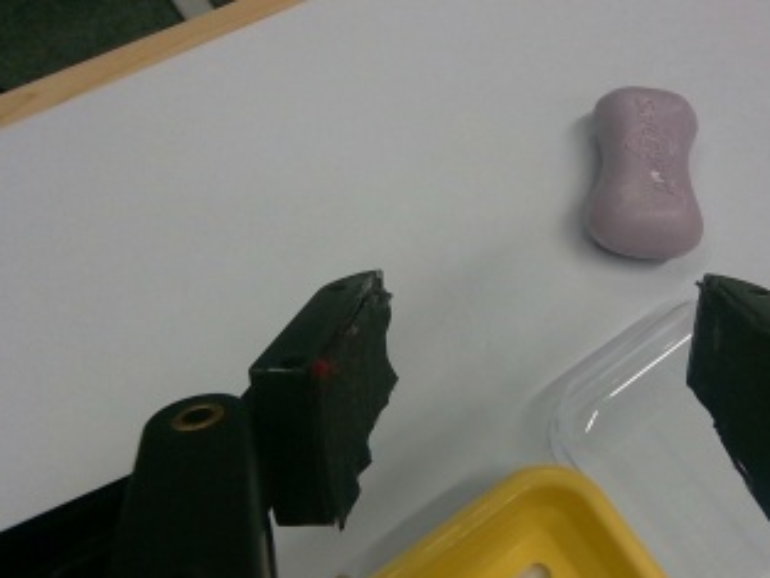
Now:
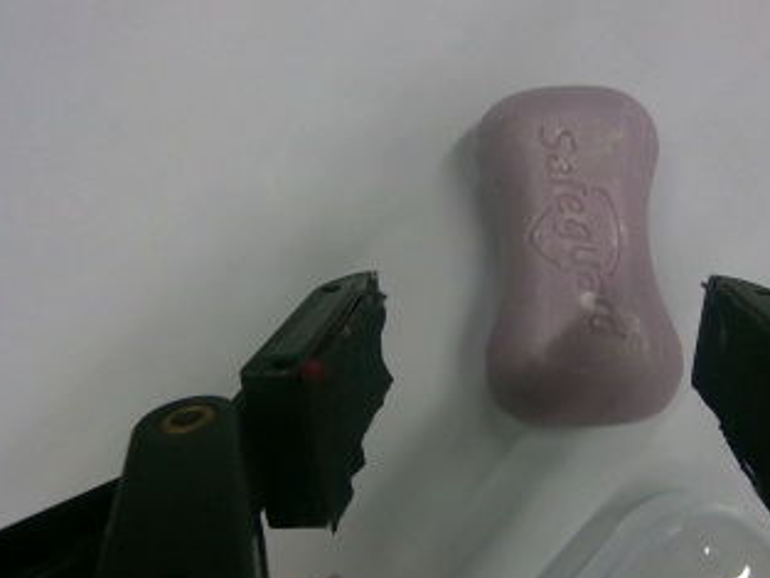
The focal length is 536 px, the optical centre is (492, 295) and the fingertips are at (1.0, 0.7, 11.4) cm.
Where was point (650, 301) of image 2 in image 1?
[688, 189]
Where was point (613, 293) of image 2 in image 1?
[668, 175]
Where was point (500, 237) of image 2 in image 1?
[605, 149]
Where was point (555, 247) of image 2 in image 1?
[639, 150]
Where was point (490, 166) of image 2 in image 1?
[602, 120]
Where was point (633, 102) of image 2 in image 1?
[685, 100]
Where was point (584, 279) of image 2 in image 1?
[653, 166]
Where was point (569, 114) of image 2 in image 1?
[652, 94]
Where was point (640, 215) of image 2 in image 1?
[686, 148]
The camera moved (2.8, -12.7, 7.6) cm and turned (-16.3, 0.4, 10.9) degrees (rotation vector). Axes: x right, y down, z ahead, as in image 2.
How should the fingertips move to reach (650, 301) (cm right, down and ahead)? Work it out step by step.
In image 1: (688, 189)
Lens distortion: small
Without the rotation = (688, 189) rotated by (16.3, -0.4, -10.9) degrees = (664, -23)
Disparity in y = -23 - 301 = -324 px
Pixels from centre = -23 - 295 = -318 px
Depth = (focal length * move down - pixels from centre * move ahead) / disparity = (536 * (-12.7) - (-318) * 7.6) / (-324) = (-6807.2 - (-2416.8)) / (-324) = -4390.4 / (-324) = 13.6 cm
Right of the camera = (x - centre x) * depth / focal length = (650 - 492) * 13.6 / 536 = 4.0 cm
Down from the camera = (y - centre y) * depth / focal length = (301 - 295) * 13.6 / 536 = 0.2 cm
From the fingertips = (right, down, depth) - fingertips = (4.0, 0.2, 13.6) - (1.0, 0.7, 11.4) = (3.0, -0.5, 2.2) cm
Between the fingers? no
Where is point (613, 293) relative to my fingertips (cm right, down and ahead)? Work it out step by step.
In image 1: (668, 175)
Lens distortion: small
Without the rotation = (668, 175) rotated by (16.3, -0.4, -10.9) degrees = (641, -36)
Disparity in y = -36 - 293 = -329 px
Pixels from centre = -36 - 295 = -331 px
Depth = (focal length * move down - pixels from centre * move ahead) / disparity = (536 * (-12.7) - (-331) * 7.6) / (-329) = (-6807.2 - (-2515.6)) / (-329) = -4291.6 / (-329) = 13.0 cm
Right of the camera = (x - centre x) * depth / focal length = (613 - 492) * 13.0 / 536 = 2.9 cm
Down from the camera = (y - centre y) * depth / focal length = (293 - 295) * 13.0 / 536 = 0.0 cm
From the fingertips = (right, down, depth) - fingertips = (2.9, 0.0, 13.0) - (1.0, 0.7, 11.4) = (1.9, -0.7, 1.6) cm
Between the fingers? no
